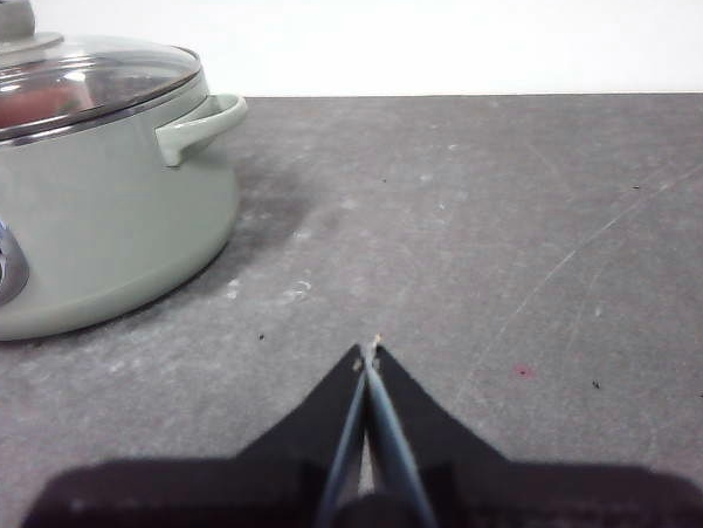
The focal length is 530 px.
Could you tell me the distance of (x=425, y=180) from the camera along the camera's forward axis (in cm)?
50.8

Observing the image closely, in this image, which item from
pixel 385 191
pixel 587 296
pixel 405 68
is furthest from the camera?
pixel 405 68

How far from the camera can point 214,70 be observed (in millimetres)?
804

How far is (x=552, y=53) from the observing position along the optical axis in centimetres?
67.5

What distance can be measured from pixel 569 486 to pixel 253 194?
0.484m

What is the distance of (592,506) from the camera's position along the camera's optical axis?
53 mm

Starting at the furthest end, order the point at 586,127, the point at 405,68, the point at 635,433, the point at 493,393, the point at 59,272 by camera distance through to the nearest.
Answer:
1. the point at 405,68
2. the point at 586,127
3. the point at 59,272
4. the point at 493,393
5. the point at 635,433

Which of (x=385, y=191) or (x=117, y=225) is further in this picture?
(x=385, y=191)

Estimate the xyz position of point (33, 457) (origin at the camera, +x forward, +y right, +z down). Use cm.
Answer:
(27.4, -16.1, 9.8)

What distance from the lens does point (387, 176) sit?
52.4 centimetres

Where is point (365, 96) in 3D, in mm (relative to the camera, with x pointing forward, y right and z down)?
(759, 20, -242)

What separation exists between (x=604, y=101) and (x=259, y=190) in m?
0.447

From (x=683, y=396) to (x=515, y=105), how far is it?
0.485 m

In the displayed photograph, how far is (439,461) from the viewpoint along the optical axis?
0.257 ft

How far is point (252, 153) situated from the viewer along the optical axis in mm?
607

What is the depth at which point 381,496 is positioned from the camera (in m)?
0.093

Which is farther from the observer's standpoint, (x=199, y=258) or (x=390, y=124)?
(x=390, y=124)

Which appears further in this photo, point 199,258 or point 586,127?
point 586,127

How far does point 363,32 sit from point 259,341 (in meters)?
0.536

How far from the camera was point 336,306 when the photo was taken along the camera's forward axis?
1.167 feet

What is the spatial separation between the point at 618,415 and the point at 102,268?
0.295m

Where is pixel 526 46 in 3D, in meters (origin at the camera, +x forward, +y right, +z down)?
(0.678, 0.228, -0.283)

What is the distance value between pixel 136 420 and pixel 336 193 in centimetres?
28.0
